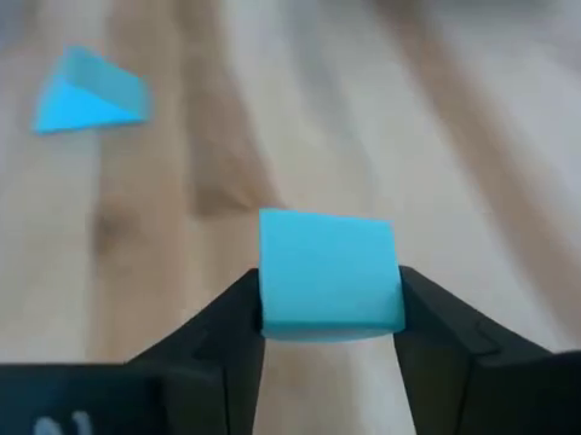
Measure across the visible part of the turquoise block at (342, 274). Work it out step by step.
Actual span ≈ 3.3 cm
Edges: (259, 274), (398, 274)
Apparent span = 398 − 259 = 139 px
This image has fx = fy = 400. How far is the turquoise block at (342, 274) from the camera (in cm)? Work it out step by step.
Depth = focal length × actual span / apparent span = 400 × 3.3 / 139 = 9.5 cm
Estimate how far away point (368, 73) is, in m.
0.209
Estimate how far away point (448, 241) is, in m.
0.157
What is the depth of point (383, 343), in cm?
13.6
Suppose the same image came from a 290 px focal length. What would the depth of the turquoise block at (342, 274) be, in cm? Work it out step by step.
Depth = focal length × actual span / apparent span = 290 × 3.3 / 139 = 6.9 cm
